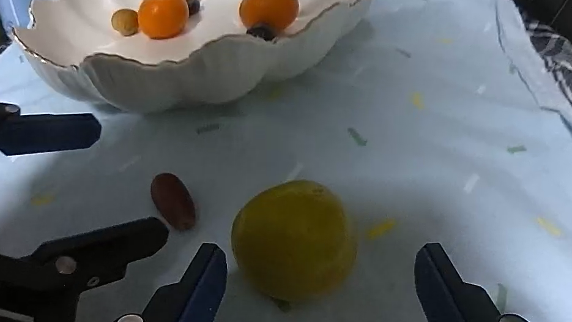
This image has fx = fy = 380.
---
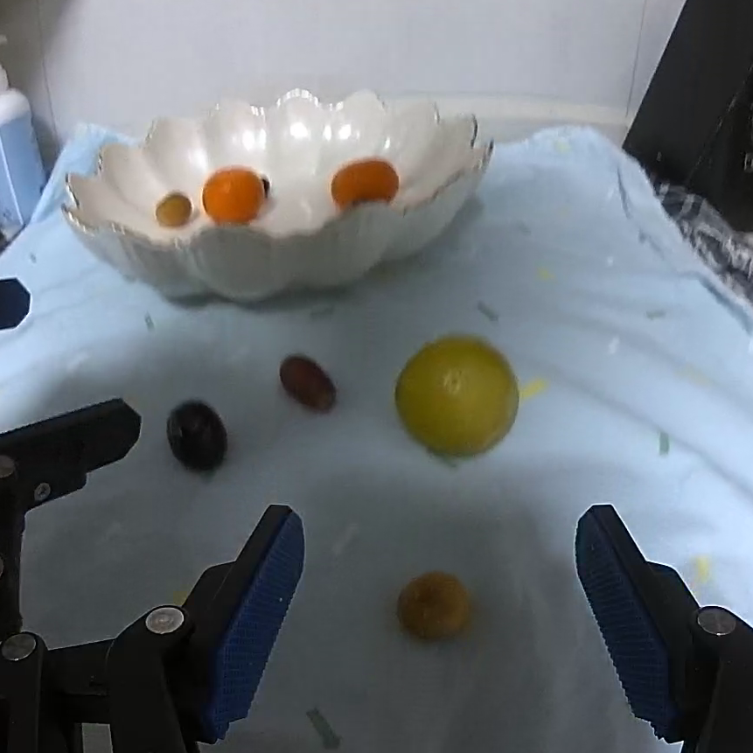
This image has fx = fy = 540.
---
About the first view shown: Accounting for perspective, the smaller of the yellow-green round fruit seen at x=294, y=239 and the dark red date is the dark red date.
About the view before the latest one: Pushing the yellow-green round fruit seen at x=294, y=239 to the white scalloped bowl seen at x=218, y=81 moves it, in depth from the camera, farther
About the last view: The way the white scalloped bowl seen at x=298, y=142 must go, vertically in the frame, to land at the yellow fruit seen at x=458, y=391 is down.
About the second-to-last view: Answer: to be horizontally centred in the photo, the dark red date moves right.
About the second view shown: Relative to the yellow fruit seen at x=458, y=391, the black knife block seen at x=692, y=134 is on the right in the image.
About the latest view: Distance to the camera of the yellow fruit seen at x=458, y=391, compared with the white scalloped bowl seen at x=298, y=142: closer.
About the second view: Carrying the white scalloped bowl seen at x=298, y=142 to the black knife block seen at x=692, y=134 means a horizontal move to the right in the frame.
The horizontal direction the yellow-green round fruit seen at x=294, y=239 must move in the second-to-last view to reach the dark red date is left.
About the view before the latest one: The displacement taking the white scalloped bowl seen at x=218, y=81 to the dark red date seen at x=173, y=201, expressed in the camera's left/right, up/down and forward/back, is 17 millimetres left, 60 millimetres down and 19 millimetres back.
